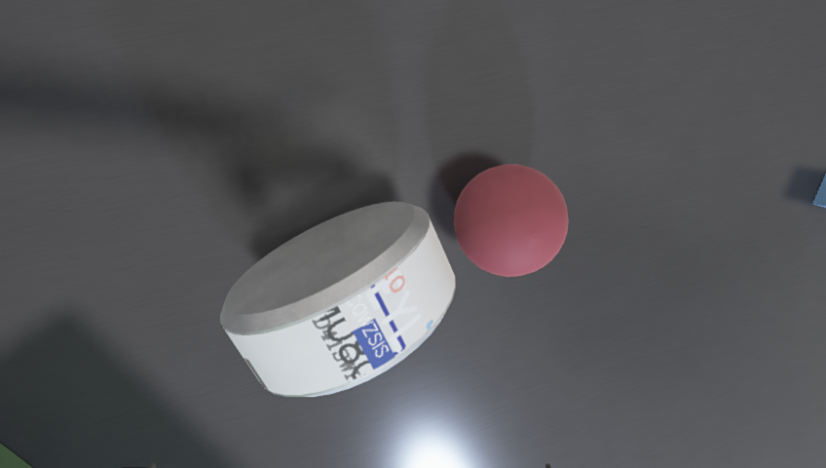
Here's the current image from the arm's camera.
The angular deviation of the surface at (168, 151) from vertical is 90°.
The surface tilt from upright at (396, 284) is 60°.
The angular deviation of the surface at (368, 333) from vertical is 81°.
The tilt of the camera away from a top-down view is 20°.
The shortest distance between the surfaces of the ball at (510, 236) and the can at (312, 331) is 12 mm.
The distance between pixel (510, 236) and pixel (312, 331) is 87 mm.
